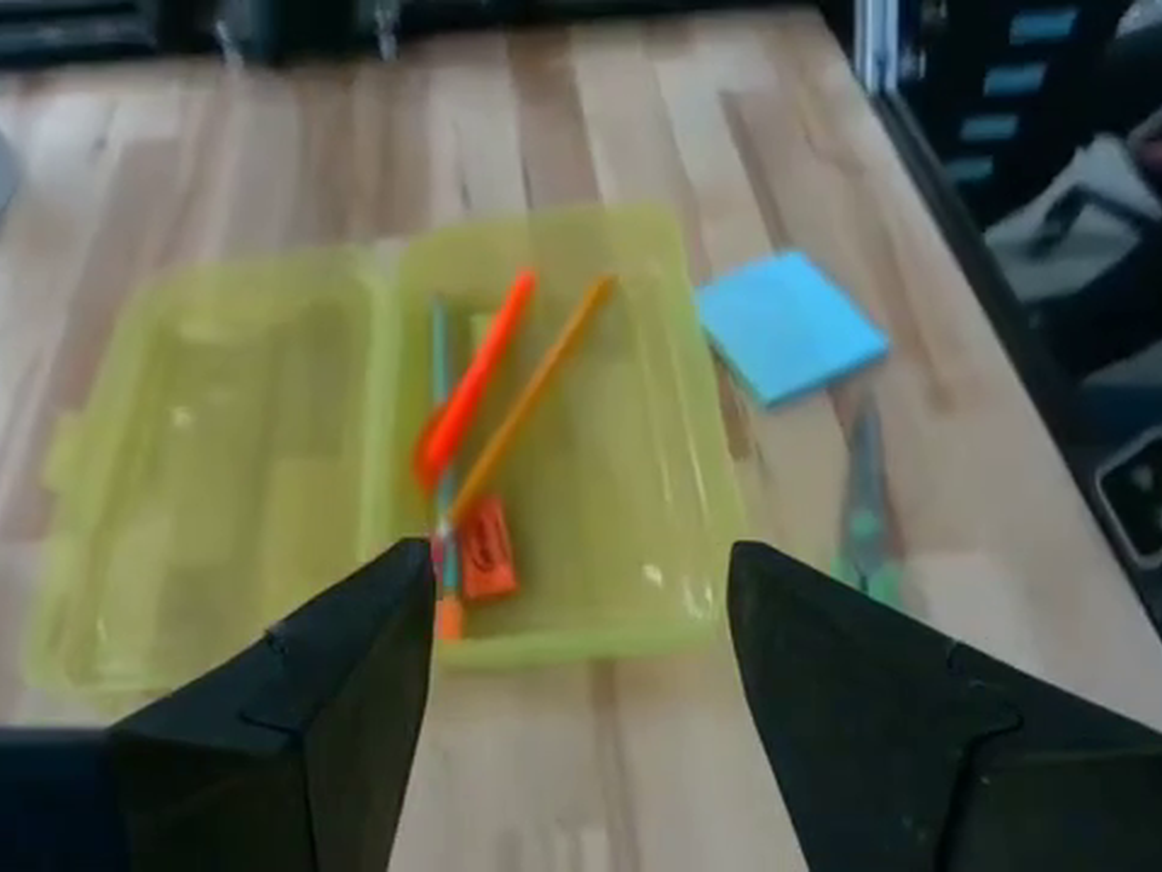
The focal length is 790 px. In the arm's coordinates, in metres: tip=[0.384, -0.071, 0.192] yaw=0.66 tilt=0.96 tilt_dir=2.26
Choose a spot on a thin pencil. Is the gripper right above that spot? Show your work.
Thin pencil: pixel (526, 408)
Spot straight below the gripper: (583, 825)
Error right in the image: about -0.020 m
Error up in the image: about 0.172 m
Image right, in the arm's axes = (cos(yaw), sin(yaw)) = (cos(0.66), sin(0.66)) = (0.790, 0.613)
Image up, in the arm's axes = (-sin(yaw), cos(yaw)) = (-0.613, 0.790)
Move = error right * image right + error up * image up = -0.020 * (0.790, 0.613) + 0.172 * (-0.613, 0.790) = (-0.121, 0.124) m
Goal = tip + move = (0.384, -0.071) + (-0.121, 0.124) = (0.263, 0.053) m
Distance to move = sqrt((-0.121)^2 + 0.124^2) = 0.173 m
Lined up (within 0.02 m)? 0.173 >= 0.02, so no
